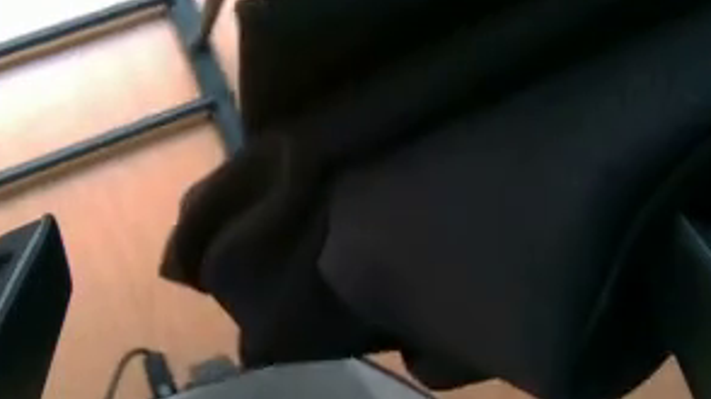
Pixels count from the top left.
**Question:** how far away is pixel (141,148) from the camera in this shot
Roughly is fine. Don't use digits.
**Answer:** One hundred ten centimetres

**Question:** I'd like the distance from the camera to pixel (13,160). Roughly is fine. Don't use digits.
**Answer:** One hundred three centimetres

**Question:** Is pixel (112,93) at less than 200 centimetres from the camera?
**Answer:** Yep

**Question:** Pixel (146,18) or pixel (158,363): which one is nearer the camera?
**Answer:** Pixel (158,363)

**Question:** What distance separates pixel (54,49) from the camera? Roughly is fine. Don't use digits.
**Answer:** One hundred eight centimetres

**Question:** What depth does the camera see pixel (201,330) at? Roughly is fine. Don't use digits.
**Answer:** One hundred eight centimetres

